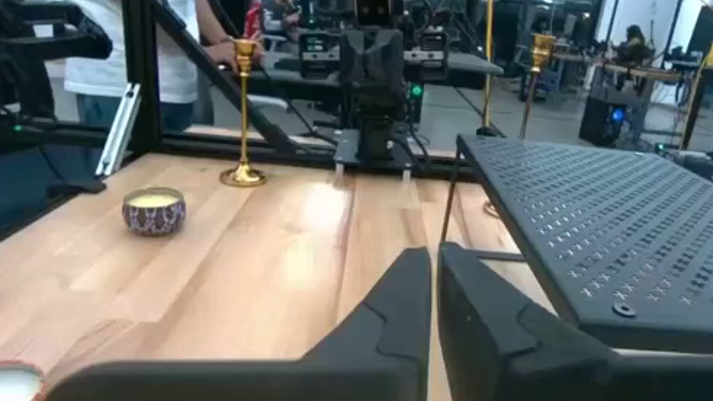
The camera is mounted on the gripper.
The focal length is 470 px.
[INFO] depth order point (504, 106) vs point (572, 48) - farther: point (504, 106)
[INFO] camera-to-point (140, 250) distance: 1.6 feet
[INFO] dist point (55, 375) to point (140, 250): 0.6 feet
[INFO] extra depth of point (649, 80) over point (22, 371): 13.1 feet
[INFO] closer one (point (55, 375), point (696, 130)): point (55, 375)
